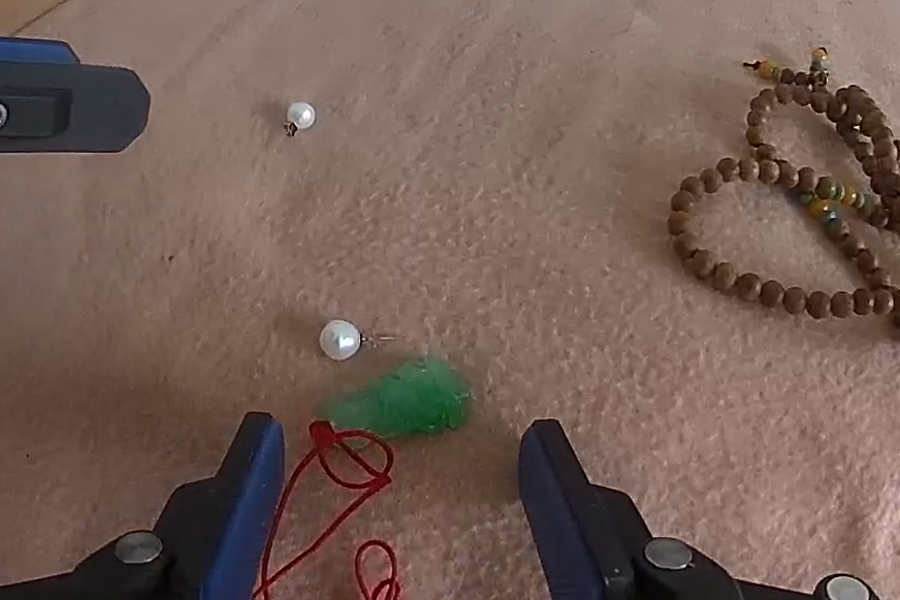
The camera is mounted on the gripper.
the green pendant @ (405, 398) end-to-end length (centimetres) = 3.2
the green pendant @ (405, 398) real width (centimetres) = 1.5
